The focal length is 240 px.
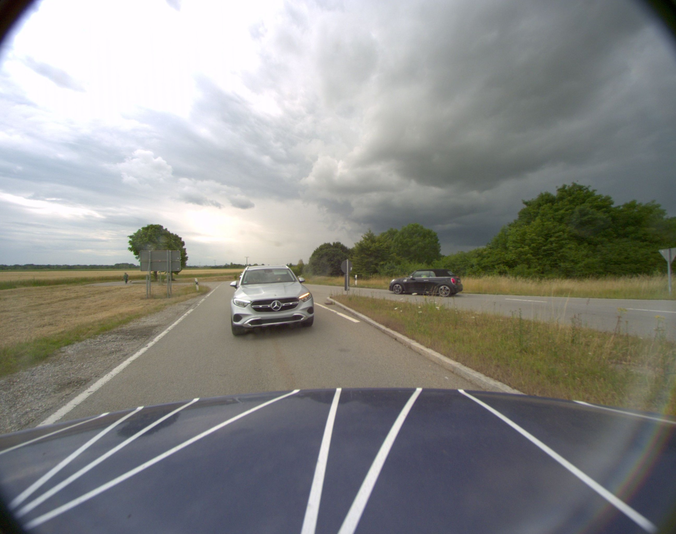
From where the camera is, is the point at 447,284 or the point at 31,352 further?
the point at 447,284

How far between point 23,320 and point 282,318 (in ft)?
38.2

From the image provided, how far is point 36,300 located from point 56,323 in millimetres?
9641

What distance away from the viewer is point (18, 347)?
5777 mm

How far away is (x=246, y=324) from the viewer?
4870 millimetres

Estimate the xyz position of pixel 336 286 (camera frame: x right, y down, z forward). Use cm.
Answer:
(-28, 160, 2219)

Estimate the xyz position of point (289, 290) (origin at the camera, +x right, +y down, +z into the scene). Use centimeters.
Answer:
(-125, 51, 599)

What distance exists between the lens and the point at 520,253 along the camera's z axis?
74.7 feet

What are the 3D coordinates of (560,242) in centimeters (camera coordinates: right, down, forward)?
(2034, -253, 2180)

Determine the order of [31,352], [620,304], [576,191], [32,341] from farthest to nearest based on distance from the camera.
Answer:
[576,191] > [620,304] > [32,341] > [31,352]

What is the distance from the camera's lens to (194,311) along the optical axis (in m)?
9.58

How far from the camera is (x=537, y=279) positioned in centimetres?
2155

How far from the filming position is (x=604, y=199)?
22275mm

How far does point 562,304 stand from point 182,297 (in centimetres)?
1977

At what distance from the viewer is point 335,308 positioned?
9.10m

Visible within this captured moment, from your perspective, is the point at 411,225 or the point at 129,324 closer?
the point at 129,324

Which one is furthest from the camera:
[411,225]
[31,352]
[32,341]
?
[411,225]

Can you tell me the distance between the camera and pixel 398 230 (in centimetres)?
4240

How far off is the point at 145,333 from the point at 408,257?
30.2 metres

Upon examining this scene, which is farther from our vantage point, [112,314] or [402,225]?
[402,225]

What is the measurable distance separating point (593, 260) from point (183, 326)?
29345 mm

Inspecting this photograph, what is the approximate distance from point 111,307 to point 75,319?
2941mm

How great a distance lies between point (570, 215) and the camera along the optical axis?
2327 centimetres
